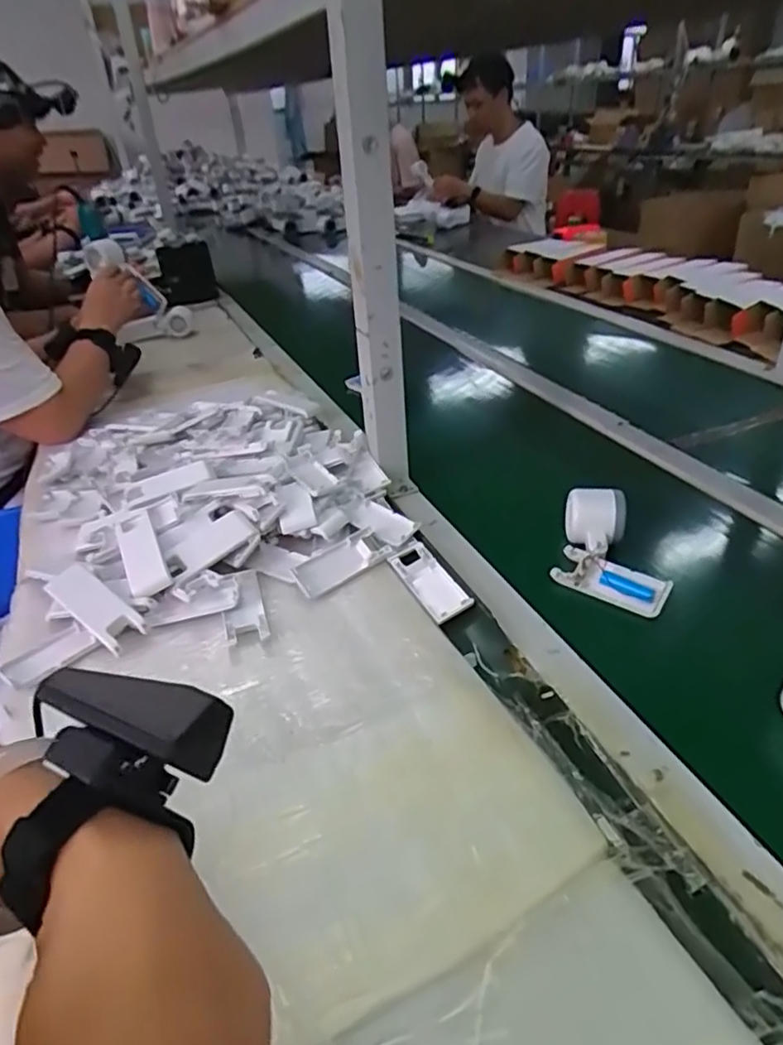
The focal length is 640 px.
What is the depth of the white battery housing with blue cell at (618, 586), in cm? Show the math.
Opposite edges: (552, 568), (662, 609)
Physical span: about 11.3 cm
Span in pixels = sqrt((662 - 552)^2 + (609 - 568)^2) = 117 px
Distance = focal length * physical span / span in pixels = 640 * 11.3 / 117 = 61.8 cm
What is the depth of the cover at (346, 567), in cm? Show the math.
Opposite edges: (297, 586), (378, 540)
Physical span: about 9.3 cm
Span in pixels = sqrt((378 - 297)^2 + (586 - 540)^2) = 93 px
Distance = focal length * physical span / span in pixels = 640 * 9.3 / 93 = 64.0 cm
